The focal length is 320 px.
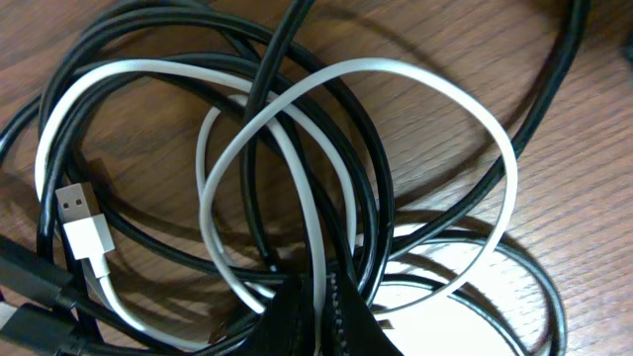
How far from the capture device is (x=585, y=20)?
0.318 feet

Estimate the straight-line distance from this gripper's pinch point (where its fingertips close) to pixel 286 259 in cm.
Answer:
3.0

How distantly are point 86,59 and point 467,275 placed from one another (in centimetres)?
14.8

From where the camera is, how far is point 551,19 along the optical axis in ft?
0.323

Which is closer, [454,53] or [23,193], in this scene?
[454,53]

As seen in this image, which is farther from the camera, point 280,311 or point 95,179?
point 95,179

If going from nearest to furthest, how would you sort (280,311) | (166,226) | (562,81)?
(280,311) < (562,81) < (166,226)

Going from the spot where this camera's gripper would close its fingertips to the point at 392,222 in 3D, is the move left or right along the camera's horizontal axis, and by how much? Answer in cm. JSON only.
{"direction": "right", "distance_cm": 2.5}

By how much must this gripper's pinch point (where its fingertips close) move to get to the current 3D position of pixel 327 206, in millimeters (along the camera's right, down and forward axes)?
(4, -24, 12)

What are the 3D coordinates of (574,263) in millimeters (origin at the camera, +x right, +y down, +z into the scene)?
(94, 31, 117)

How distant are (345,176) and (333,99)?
0.027 m

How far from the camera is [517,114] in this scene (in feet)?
0.346

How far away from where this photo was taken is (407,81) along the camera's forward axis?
0.345ft

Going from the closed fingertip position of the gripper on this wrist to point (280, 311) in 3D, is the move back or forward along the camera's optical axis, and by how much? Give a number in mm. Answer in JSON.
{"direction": "back", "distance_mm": 25}

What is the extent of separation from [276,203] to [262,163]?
0.050 ft

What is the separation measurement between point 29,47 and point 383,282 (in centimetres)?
15.0

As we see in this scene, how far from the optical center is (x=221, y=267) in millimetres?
111

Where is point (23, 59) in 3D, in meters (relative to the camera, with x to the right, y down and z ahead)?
(-0.103, -0.041, 0.111)

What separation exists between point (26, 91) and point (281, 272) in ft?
0.368

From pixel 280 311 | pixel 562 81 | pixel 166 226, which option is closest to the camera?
pixel 280 311

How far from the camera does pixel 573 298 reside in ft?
0.394

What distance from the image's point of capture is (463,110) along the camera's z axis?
10.6 centimetres

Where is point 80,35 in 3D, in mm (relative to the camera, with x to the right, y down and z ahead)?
(-81, -49, 108)

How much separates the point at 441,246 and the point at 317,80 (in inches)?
2.95

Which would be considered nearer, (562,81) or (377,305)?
(562,81)

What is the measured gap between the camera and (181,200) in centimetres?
12.0

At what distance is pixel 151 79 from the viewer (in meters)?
0.110
